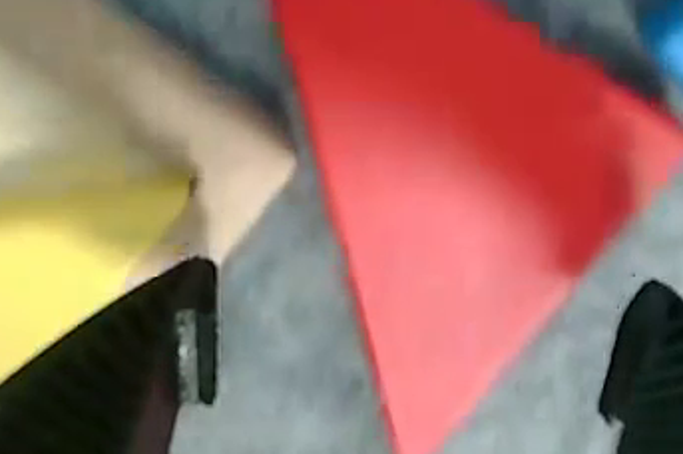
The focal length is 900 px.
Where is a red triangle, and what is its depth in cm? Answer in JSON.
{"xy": [455, 168], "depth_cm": 12.0}
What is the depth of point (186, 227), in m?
0.12
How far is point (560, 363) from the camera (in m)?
0.14
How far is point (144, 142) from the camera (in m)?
0.12
